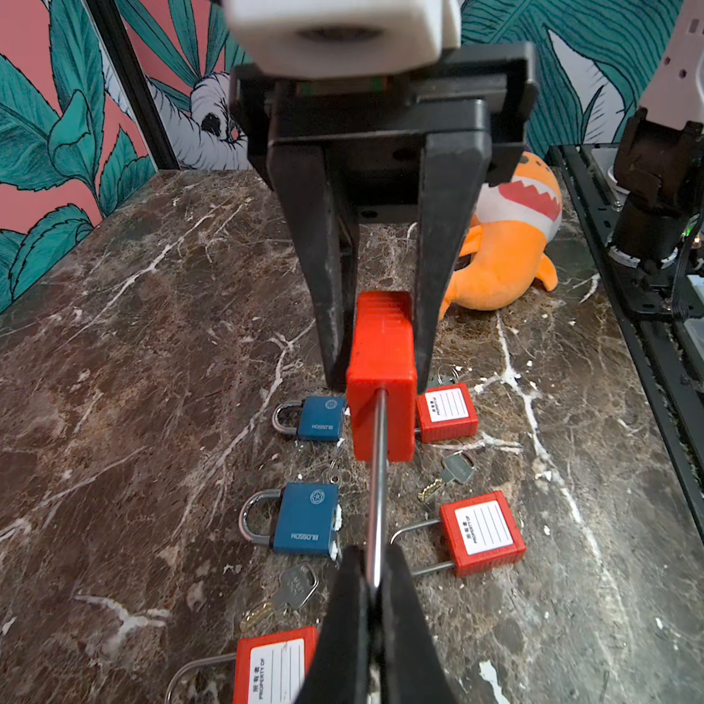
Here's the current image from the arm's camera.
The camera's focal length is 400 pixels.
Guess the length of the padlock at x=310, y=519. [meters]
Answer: 0.076 meters
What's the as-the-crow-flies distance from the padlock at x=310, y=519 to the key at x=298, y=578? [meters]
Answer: 0.034 meters
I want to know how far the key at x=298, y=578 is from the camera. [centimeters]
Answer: 26.3 centimeters
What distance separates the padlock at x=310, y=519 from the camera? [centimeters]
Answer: 27.5 centimeters
